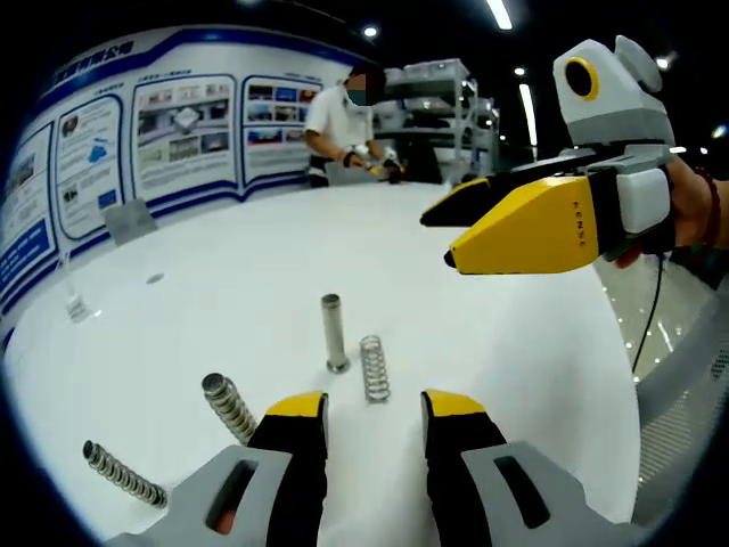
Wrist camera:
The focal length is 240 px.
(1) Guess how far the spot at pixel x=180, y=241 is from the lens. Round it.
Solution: 47 centimetres
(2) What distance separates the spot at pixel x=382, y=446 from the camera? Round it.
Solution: 11 centimetres
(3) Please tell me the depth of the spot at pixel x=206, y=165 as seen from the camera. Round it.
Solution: 153 centimetres
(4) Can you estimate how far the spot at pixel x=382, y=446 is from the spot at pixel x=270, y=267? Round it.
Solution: 28 centimetres
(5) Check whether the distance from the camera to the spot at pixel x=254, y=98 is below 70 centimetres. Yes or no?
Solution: No
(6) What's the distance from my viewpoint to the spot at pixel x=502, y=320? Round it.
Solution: 21 centimetres
